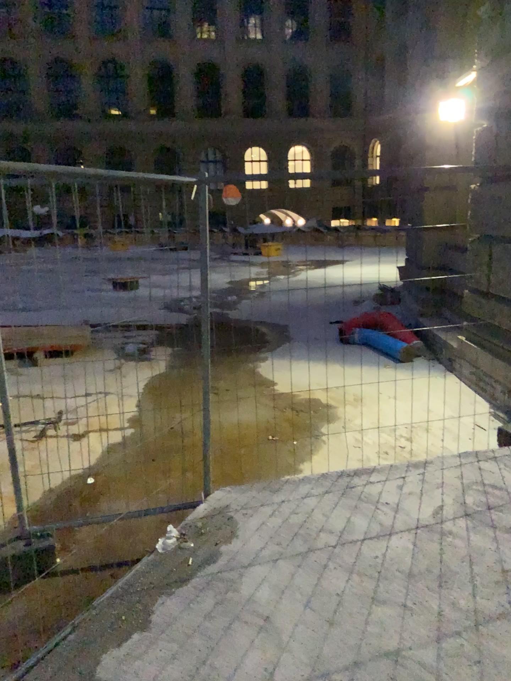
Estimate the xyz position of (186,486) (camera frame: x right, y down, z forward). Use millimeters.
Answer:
(-377, 852, 3133)

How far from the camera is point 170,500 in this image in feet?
9.98

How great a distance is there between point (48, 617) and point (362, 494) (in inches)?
63.4

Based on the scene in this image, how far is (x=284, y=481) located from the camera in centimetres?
321

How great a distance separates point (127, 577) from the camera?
8.08 ft

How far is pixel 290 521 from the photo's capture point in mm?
2803

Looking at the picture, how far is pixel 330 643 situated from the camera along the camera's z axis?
6.72 ft

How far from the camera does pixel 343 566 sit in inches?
96.0

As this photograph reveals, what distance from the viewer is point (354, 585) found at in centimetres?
232

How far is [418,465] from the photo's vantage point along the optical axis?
3.27 metres

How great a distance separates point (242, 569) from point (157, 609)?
0.40 meters

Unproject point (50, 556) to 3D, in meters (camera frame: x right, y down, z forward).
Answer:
(-1.04, 1.13, 2.88)

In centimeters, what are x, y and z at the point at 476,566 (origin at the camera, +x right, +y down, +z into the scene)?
(93, 98, 237)

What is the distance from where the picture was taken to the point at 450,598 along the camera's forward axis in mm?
2203
